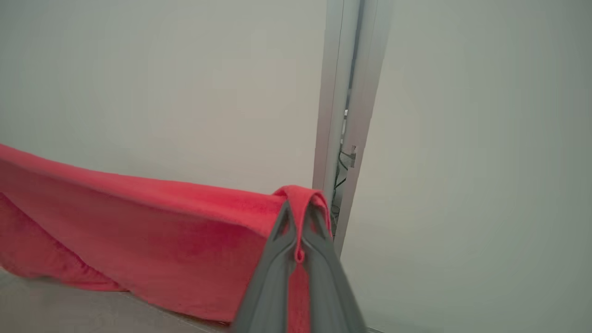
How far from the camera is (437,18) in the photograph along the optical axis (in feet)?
0.780

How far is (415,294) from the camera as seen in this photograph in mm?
405

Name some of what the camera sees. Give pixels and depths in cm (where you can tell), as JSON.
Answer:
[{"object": "pale wall", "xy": [161, 83], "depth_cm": 39.3}, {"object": "garment", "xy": [152, 231]}]

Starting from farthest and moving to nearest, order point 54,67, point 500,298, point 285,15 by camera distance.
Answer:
point 54,67, point 500,298, point 285,15

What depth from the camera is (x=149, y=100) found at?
0.420m

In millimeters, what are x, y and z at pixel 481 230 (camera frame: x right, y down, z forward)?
(260, 63, 314)

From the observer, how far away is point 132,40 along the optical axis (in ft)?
1.237

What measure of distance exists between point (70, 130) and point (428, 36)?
2.535 ft

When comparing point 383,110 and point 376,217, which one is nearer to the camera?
point 383,110

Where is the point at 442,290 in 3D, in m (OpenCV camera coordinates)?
(0.249, 0.178, 0.381)

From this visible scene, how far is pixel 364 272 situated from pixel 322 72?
351mm

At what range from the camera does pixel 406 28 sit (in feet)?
0.829

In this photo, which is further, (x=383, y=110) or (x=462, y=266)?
(x=462, y=266)

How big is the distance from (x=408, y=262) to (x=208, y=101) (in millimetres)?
428

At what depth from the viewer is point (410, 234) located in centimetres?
36.0

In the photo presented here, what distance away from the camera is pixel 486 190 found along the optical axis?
29.1cm

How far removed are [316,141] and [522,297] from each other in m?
0.394

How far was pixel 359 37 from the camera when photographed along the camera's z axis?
268 mm
